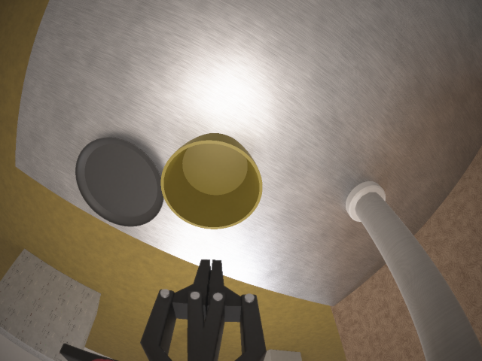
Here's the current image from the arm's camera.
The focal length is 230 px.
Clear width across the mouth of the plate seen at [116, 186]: 190 millimetres
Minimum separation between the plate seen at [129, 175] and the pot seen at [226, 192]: 32 millimetres
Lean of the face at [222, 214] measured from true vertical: 9 deg
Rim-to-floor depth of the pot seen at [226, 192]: 75 millimetres
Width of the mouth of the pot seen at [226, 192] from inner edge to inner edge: 138 millimetres
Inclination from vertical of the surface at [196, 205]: 11 deg
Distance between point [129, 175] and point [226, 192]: 184 millimetres
